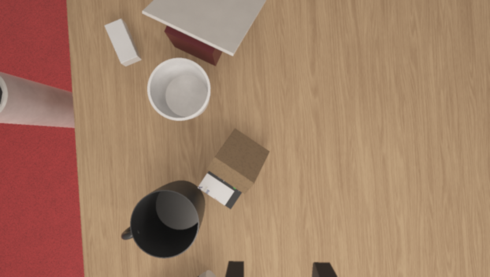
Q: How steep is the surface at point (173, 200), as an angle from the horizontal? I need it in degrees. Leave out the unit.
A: 0
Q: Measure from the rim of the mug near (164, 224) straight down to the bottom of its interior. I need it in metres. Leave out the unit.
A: 0.110
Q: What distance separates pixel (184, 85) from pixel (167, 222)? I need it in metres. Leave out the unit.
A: 0.240
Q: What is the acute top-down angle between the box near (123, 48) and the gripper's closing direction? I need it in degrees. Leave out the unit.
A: 66
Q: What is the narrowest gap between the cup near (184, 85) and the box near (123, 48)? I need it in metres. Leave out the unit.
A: 0.058
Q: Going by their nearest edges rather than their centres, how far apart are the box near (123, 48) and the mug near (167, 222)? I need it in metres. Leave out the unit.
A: 0.215
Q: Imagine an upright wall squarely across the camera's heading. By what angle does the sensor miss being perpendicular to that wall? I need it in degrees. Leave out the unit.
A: 2
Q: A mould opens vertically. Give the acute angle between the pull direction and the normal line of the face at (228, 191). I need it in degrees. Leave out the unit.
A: 0
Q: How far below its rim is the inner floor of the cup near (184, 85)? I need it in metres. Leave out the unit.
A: 0.067
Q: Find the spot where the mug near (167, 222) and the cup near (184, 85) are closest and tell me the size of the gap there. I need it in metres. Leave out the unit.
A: 0.097
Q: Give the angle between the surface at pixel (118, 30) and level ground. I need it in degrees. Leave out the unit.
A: 0
